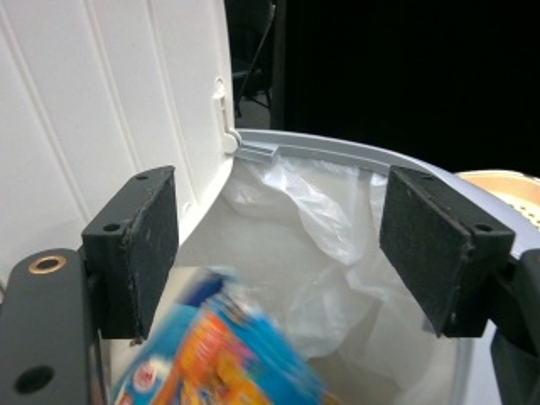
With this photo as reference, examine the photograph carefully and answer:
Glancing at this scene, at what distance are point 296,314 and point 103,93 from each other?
202 mm

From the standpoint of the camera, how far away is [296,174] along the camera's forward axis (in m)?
0.22

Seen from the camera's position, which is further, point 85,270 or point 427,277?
point 427,277

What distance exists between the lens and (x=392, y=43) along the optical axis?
4.166 feet

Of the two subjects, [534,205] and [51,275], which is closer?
[51,275]

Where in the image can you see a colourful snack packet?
(228, 355)

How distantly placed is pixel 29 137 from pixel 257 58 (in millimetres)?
2024

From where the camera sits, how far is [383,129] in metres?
1.43

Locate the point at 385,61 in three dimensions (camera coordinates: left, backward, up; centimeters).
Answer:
(-41.2, -132.1, 50.4)

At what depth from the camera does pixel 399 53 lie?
1.26 meters

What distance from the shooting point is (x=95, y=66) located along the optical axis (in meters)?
0.13

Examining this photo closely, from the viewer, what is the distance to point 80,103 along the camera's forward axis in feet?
0.42

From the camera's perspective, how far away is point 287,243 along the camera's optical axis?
25.4cm

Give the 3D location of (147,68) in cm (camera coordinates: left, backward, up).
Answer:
(5.3, -15.5, 5.8)

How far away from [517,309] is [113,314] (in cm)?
8.2

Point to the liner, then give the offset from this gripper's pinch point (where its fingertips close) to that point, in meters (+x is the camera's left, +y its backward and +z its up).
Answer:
(313, 245), offset (-0.023, -0.134, -0.027)

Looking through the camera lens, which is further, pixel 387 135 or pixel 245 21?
pixel 245 21

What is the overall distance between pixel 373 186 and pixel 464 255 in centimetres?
13.2

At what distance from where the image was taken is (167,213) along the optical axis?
9.9 centimetres
